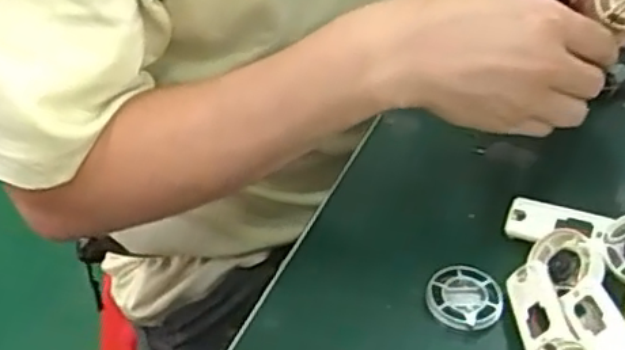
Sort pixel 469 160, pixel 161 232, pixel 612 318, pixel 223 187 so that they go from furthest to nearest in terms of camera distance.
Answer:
pixel 161 232
pixel 469 160
pixel 223 187
pixel 612 318

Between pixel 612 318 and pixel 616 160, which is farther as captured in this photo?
pixel 616 160

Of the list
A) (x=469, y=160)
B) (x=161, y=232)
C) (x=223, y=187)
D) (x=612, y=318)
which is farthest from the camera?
(x=161, y=232)

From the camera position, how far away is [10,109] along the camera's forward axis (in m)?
0.410

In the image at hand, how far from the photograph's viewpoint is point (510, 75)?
415mm

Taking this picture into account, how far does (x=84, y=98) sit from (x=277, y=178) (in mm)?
203

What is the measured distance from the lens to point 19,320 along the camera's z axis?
4.545 feet

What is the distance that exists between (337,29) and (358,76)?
0.029m

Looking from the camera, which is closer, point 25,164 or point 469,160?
point 25,164

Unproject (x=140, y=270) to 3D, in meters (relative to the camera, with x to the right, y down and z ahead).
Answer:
(-0.136, 0.076, 0.642)

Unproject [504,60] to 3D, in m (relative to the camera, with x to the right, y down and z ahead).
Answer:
(0.099, -0.059, 0.412)

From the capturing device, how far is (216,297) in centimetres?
63.1

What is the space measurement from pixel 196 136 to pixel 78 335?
104.1 cm

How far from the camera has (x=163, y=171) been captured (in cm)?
42.8

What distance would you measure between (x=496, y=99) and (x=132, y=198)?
0.672 feet

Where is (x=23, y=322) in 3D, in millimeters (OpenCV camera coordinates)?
(-492, 251, 1385)

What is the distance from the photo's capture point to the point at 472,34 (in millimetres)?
414

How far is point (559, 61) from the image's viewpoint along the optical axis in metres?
0.417

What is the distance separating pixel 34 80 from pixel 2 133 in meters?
0.036

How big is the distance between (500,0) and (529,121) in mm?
69

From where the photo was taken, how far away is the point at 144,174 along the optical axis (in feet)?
1.406

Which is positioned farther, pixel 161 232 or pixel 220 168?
pixel 161 232

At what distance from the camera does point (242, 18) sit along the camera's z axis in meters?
0.472
